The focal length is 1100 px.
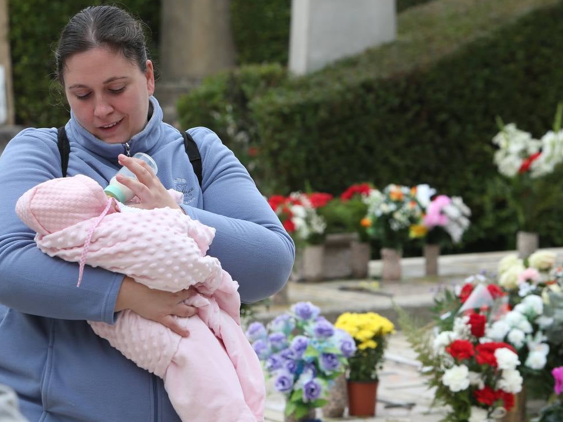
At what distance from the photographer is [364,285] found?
856 cm

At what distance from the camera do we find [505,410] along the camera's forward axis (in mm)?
4342

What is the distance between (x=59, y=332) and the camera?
2110 mm

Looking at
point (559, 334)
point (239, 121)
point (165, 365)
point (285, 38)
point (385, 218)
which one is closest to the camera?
point (165, 365)

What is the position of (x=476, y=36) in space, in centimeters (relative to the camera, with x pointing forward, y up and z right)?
(1144, 182, 202)

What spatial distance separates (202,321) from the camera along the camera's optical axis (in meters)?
2.12

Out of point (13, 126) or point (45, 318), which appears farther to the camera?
point (13, 126)

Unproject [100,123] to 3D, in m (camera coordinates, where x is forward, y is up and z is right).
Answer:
(2.25, 0.18, -0.37)

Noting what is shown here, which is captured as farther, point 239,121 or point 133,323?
point 239,121

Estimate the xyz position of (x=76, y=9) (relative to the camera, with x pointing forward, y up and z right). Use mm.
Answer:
(15790, 2903, -2949)

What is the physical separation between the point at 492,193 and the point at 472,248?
3.64 ft

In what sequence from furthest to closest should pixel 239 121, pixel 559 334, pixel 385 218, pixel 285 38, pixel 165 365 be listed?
pixel 285 38
pixel 239 121
pixel 385 218
pixel 559 334
pixel 165 365

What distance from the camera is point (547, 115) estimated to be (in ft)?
39.1

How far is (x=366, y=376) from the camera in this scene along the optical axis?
532 cm

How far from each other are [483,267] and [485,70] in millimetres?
2642

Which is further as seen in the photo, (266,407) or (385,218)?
(385,218)

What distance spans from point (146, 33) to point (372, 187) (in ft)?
24.2

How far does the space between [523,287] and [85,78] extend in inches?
126

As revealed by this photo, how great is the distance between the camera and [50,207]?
203 centimetres

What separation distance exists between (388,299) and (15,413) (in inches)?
260

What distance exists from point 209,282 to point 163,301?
104 mm

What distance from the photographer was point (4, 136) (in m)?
12.7

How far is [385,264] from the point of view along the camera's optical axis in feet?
29.2
